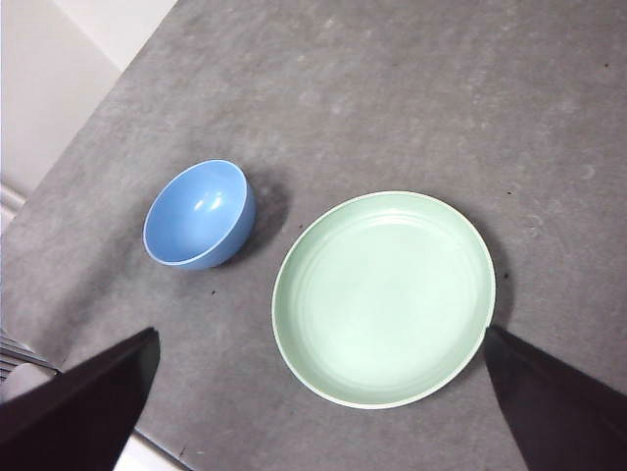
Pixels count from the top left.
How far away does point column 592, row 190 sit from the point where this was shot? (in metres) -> 0.375 metres
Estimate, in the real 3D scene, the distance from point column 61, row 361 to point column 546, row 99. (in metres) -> 0.607 metres
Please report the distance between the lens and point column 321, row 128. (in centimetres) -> 54.6 centimetres
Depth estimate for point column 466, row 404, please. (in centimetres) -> 33.4 centimetres
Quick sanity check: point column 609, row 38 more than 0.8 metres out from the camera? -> no
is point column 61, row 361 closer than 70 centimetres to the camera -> yes
